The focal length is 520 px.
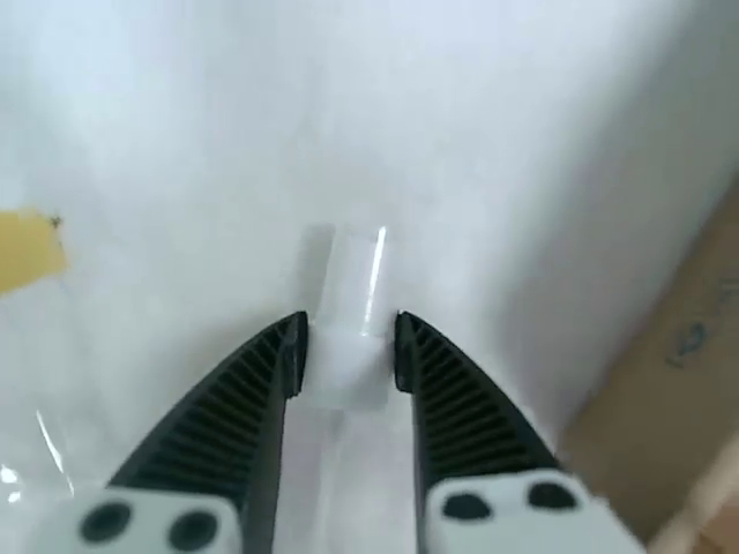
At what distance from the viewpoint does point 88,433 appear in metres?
0.143

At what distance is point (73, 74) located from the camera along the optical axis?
14.8 cm

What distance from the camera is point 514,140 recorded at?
0.137m

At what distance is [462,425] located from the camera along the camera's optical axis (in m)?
0.099

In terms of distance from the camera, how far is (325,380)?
13.6cm

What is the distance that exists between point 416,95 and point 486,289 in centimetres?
5.6

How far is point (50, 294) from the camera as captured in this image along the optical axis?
0.145 meters

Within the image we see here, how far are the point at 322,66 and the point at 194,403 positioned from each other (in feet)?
0.310

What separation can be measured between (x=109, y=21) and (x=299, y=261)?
8.8 cm

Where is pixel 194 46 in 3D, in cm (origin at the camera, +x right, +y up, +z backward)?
(-5.2, 6.4, -14.6)

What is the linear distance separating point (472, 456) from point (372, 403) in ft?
0.163

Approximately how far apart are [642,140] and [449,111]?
0.050 metres

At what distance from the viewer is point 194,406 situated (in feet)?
0.324

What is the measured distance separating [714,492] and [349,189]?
4.11 inches

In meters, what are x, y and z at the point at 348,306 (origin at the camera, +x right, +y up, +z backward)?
(-0.008, -0.008, -0.139)

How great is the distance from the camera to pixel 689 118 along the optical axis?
13.2 cm

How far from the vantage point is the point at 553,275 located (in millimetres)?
139

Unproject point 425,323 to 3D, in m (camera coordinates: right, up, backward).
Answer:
(0.011, -0.012, -0.131)
